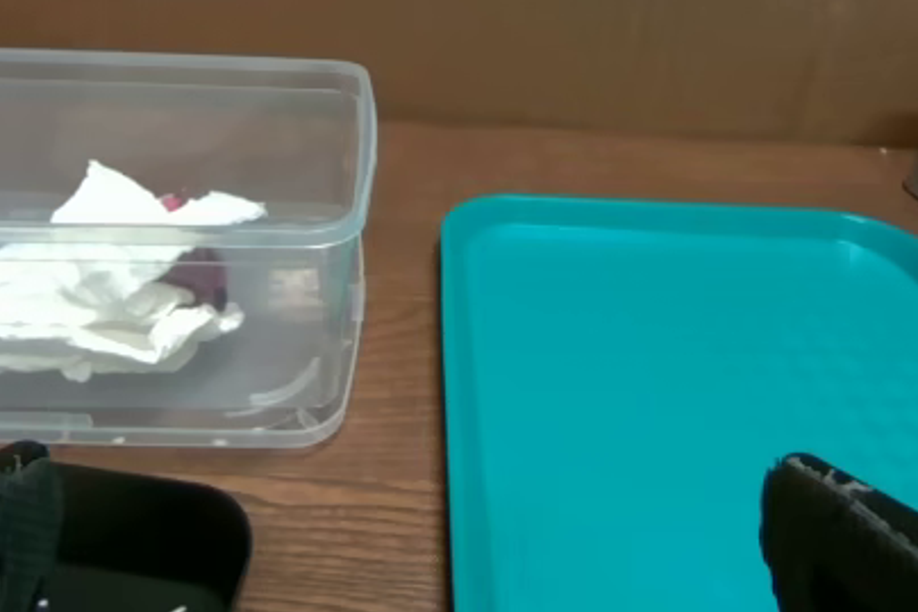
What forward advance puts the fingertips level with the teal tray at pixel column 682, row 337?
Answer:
About 9.9 in, forward only.
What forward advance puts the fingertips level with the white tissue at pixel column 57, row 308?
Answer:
About 7.1 in, forward only.
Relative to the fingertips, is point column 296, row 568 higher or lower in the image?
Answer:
Point column 296, row 568 is lower in the image.
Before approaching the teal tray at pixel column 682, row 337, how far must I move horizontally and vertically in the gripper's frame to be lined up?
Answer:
The gripper should go 5.5 in right and 6.0 in down.
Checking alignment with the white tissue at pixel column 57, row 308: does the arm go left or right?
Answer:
The white tissue at pixel column 57, row 308? left.
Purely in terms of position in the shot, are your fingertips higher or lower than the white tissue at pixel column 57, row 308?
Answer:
In the shot, the fingertips appear lower than the white tissue at pixel column 57, row 308.
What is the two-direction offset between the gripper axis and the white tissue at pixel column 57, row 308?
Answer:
It's 5.7 in left and 3.5 in down.
